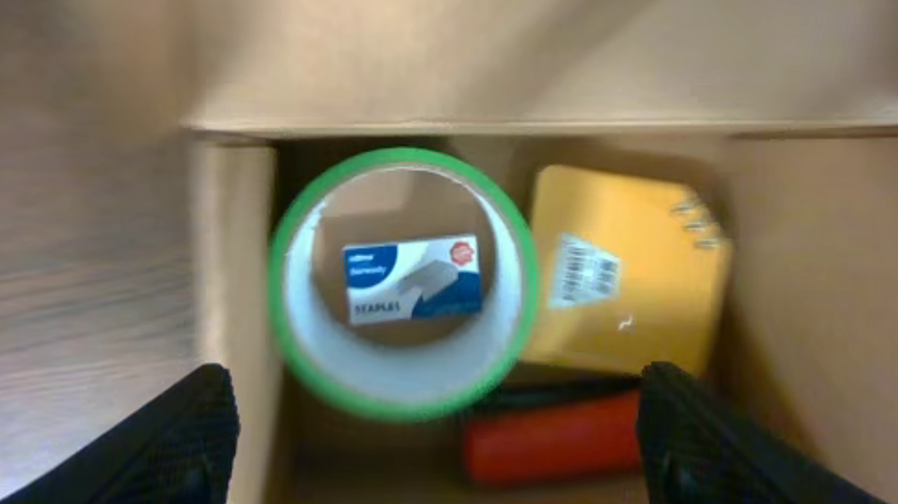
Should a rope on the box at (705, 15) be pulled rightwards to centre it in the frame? no
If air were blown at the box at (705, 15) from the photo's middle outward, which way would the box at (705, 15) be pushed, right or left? right
